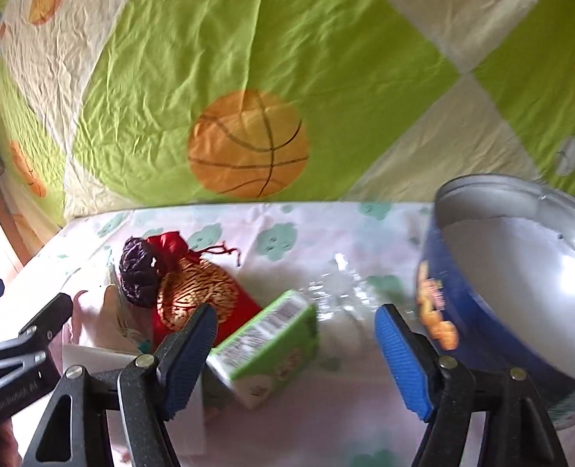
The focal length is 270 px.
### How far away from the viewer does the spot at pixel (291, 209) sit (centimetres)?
Close to 34cm.

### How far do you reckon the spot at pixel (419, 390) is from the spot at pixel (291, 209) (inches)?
roughly 11in

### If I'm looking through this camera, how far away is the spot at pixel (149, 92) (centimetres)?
It's about 25cm away.

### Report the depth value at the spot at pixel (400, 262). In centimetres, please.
24cm, roughly.

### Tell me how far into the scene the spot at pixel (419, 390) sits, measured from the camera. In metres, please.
The depth is 0.06m.

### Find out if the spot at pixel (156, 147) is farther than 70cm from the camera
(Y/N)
N

